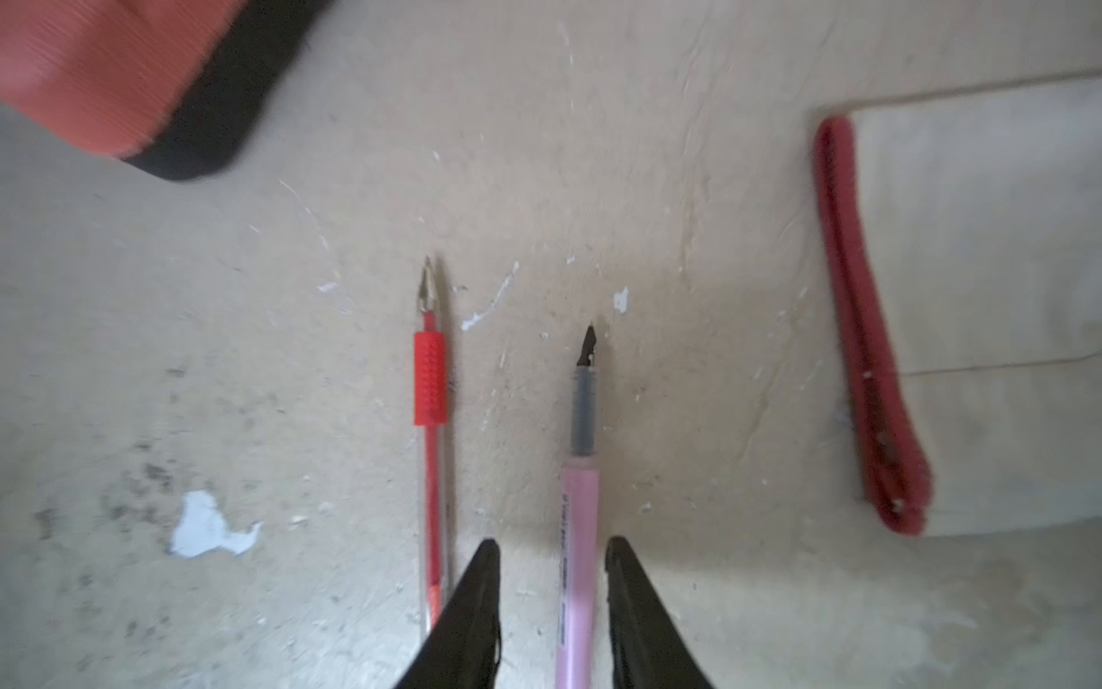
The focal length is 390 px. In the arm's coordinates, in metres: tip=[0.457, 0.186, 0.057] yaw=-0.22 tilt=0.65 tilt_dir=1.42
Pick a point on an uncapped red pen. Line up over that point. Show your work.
Uncapped red pen: pixel (431, 382)
Spot straight below the gripper: (551, 524)
Offset right in the image ≈ -0.038 m
Offset up in the image ≈ 0.044 m
Image right, in the arm's axes = (cos(yaw), sin(yaw)) = (cos(-0.22), sin(-0.22)) = (0.976, -0.218)
Image up, in the arm's axes = (-sin(yaw), cos(yaw)) = (0.218, 0.976)
Move = offset right · image right + offset up · image up = -0.038 · (0.976, -0.218) + 0.044 · (0.218, 0.976) = (-0.027, 0.051) m
New position = tip + move = (0.457, 0.186) + (-0.027, 0.051) = (0.430, 0.237) m
Distance to move = √((-0.027)² + 0.051²) = 0.058 m
Lined up to begin with (within 0.02 m)? 0.058 ≥ 0.02, so no
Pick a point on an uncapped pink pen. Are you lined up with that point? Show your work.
Uncapped pink pen: pixel (577, 537)
Spot straight below the gripper: (551, 524)
Offset right in the image ≈ 0.009 m
Offset up in the image ≈ -0.002 m
Image right, in the arm's axes = (cos(yaw), sin(yaw)) = (cos(-0.22), sin(-0.22)) = (0.976, -0.218)
Image up, in the arm's axes = (-sin(yaw), cos(yaw)) = (0.218, 0.976)
Move = offset right · image right + offset up · image up = 0.009 · (0.976, -0.218) + (-0.002) · (0.218, 0.976) = (0.008, -0.004) m
New position = tip + move = (0.457, 0.186) + (0.008, -0.004) = (0.465, 0.182) m
Distance to move = √(0.008² + (-0.004)²) = 0.009 m
Lined up (within 0.02 m)? 0.009 < 0.02, so yes
